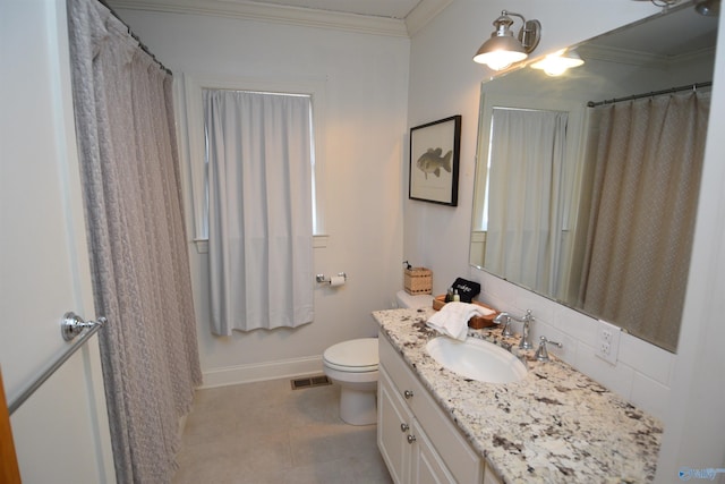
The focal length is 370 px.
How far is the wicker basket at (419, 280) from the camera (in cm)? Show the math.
Edge pixels: (403, 280), (432, 280)
Physical size: about 19.5 cm
Apparent size = 432 - 403 = 29 px
Depth = focal length * physical size / apparent size = 370 * 19.5 / 29 = 248.8 cm
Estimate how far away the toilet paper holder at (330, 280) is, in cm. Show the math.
Edge pixels: (315, 280), (347, 278)
Physical size: about 24.2 cm
Apparent size = sqrt((347 - 315)^2 + (280 - 278)^2) = 32 px
Depth = focal length * physical size / apparent size = 370 * 24.2 / 32 = 279.8 cm
